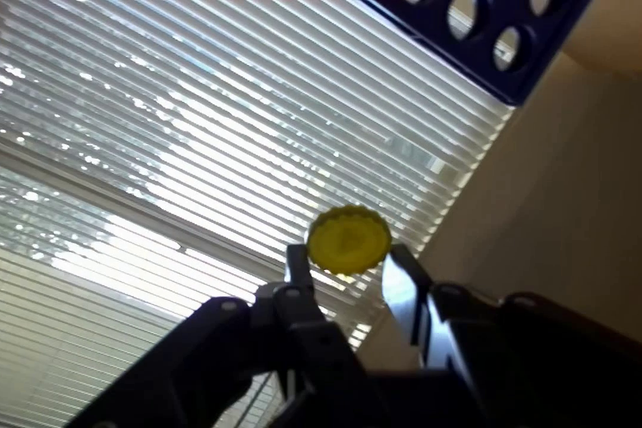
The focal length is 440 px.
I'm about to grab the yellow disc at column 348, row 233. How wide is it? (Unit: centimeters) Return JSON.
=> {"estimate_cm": 3.1}
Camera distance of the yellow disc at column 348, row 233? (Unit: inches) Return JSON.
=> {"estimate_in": 6.1}
